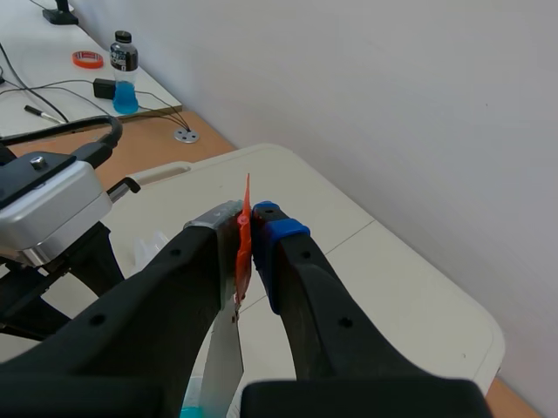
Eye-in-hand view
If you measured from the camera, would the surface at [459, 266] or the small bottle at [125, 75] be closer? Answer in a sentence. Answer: In this photo, of the surface at [459, 266] and the small bottle at [125, 75], the one closer to the camera is the surface at [459, 266].
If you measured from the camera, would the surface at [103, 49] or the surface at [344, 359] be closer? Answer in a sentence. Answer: In this photo, of the surface at [103, 49] and the surface at [344, 359], the one closer to the camera is the surface at [344, 359].
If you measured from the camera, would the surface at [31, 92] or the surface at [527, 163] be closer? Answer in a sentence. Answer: In this photo, of the surface at [31, 92] and the surface at [527, 163], the one closer to the camera is the surface at [527, 163].
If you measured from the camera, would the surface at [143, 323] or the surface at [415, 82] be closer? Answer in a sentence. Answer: In this photo, of the surface at [143, 323] and the surface at [415, 82], the one closer to the camera is the surface at [143, 323].
